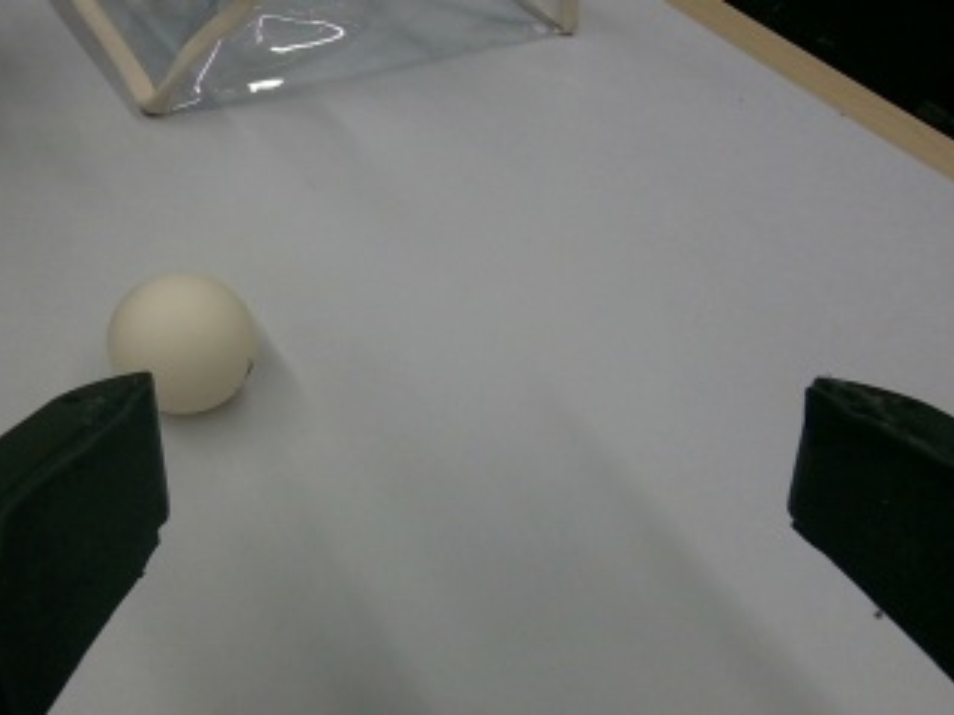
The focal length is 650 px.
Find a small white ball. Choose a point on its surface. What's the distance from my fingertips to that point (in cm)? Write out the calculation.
Where the fingertips would meet: pixel (473, 394), depth ≈ 11.2 cm
Small white ball: pixel (180, 332), depth ≈ 16.9 cm
Ahead = object depth - fingertip depth = 16.9 - 11.2 = 5.7 cm
Right of the fingertips ≈ -7.2 cm
Down from the fingertips ≈ -1.3 cm
Distance = √(ahead² + right² + down²) = √(5.7² + (-7.2)² + (-1.3)²) = 9.3 cm
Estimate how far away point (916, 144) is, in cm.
38.0
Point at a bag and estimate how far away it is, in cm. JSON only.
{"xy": [198, 52], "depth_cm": 26.6}
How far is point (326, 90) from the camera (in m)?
0.306
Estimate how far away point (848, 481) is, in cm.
8.0
